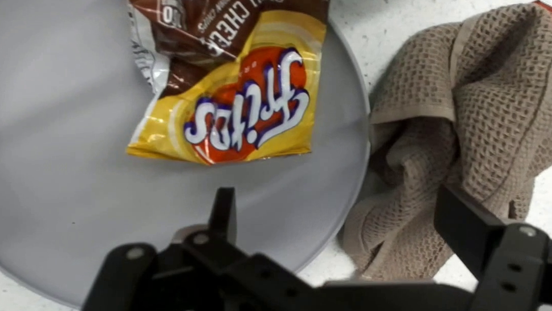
Which object lies further away from the lens, the point at <319, 207> or the plate seen at <53, 132>?
(A) the plate seen at <53, 132>
(B) the point at <319, 207>
(B) the point at <319, 207>
Which object lies further away from the lens, the point at <295, 58> or the point at <221, 213>?
(A) the point at <221, 213>
(B) the point at <295, 58>
(B) the point at <295, 58>
Which object lies further away from the lens, the point at <139, 120> or the point at <493, 242>?
(A) the point at <493, 242>
(B) the point at <139, 120>
(B) the point at <139, 120>
